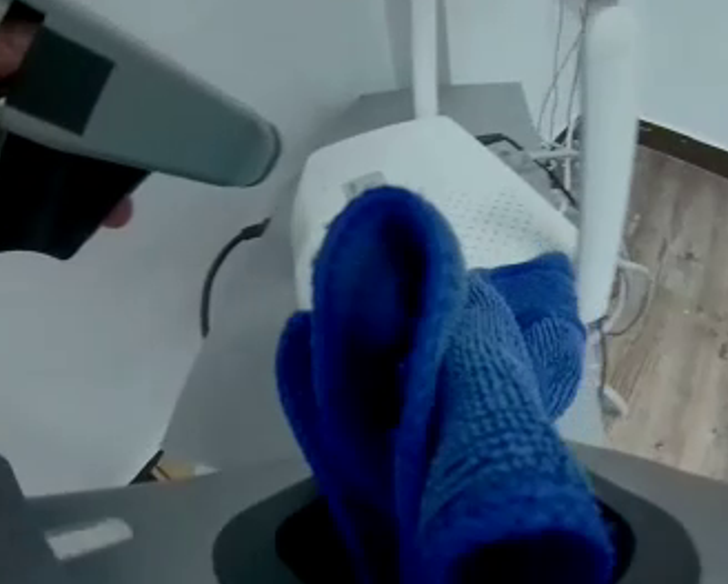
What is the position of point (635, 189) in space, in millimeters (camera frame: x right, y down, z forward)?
(701, -276, 666)

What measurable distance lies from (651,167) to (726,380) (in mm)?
676

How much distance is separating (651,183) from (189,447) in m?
1.065

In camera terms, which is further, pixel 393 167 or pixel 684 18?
pixel 684 18

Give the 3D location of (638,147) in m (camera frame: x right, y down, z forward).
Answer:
(0.836, -0.468, 0.765)

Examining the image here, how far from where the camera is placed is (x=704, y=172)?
63.1 cm

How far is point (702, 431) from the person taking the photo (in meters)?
0.333

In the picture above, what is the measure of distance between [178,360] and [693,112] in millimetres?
1329

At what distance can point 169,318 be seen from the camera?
0.423 m

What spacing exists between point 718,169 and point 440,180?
112.4cm

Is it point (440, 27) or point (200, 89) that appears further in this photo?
point (440, 27)

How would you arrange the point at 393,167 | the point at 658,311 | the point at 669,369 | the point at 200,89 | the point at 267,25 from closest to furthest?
1. the point at 200,89
2. the point at 393,167
3. the point at 267,25
4. the point at 669,369
5. the point at 658,311

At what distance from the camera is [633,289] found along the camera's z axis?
0.514 meters

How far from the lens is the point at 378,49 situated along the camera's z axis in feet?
1.470

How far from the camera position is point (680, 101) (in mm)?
596

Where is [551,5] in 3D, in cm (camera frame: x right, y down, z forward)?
(32.9, -57.7, 46.2)

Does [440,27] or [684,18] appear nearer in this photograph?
[440,27]

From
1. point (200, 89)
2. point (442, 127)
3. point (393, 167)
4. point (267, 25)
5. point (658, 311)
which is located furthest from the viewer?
point (658, 311)

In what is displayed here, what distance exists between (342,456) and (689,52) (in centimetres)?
116.8

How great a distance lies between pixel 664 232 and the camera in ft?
1.851

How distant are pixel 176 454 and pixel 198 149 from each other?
15.8cm

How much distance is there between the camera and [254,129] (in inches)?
3.84

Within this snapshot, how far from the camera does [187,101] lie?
77 millimetres
